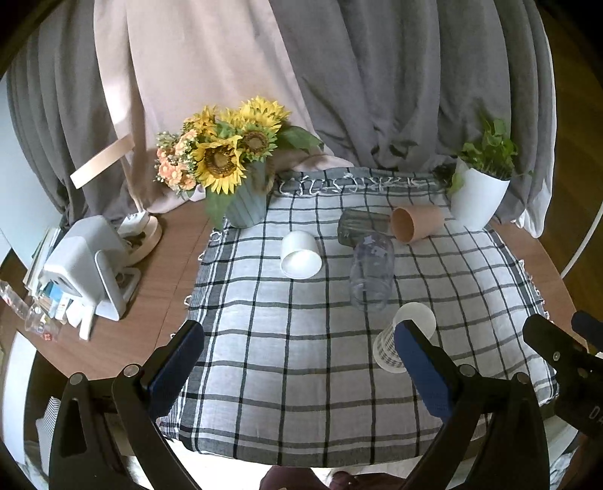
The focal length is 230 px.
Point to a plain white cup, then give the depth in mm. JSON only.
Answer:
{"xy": [300, 254], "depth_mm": 368}

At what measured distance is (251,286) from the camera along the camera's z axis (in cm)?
39.9

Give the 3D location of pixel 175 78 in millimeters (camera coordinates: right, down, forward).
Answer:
(-276, -396, 349)

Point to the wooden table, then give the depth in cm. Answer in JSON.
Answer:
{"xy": [165, 279], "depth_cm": 44.2}

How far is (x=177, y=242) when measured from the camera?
20.53 inches

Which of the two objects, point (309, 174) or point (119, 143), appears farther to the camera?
point (309, 174)

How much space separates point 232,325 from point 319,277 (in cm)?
16.9

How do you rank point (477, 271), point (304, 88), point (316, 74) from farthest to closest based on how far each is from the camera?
point (304, 88), point (316, 74), point (477, 271)

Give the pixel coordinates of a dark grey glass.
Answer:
(358, 225)

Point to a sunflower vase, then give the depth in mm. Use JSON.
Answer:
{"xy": [245, 203], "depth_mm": 463}

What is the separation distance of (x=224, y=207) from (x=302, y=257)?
151mm

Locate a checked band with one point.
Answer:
(392,339)

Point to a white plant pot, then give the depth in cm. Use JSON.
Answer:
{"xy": [476, 199], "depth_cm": 38.4}

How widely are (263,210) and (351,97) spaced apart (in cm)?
33.0

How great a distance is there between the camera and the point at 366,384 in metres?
0.27

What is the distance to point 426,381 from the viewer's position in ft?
0.23

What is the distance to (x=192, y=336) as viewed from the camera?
0.09 m

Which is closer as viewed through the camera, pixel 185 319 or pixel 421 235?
pixel 185 319

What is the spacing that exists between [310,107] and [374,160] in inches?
8.61

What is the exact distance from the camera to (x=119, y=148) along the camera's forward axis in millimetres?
334

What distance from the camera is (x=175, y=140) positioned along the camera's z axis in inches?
12.54

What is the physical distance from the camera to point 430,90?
0.34 metres

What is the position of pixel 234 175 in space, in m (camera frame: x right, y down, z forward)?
(-0.100, -0.125, 0.337)
